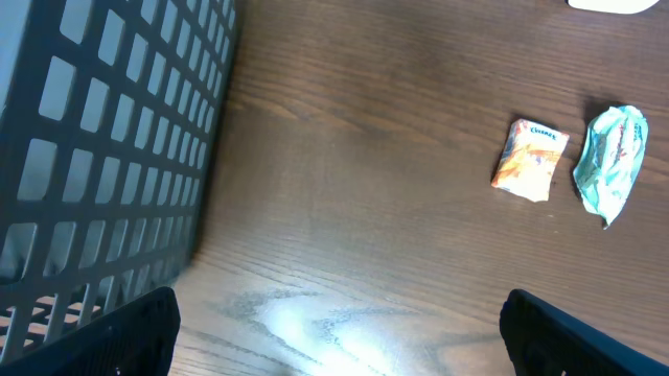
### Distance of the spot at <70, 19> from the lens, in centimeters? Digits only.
14.2

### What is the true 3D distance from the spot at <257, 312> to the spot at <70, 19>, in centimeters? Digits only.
30.8

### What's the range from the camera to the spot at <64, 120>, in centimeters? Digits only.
14.9

